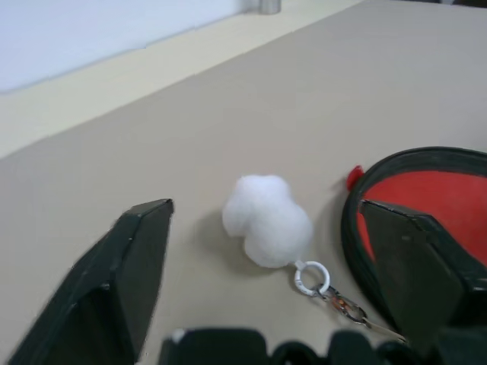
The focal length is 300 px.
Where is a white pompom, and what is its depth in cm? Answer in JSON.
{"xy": [261, 212], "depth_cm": 18.2}
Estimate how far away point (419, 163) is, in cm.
25.7
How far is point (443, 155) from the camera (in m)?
0.255
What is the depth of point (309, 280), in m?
0.193
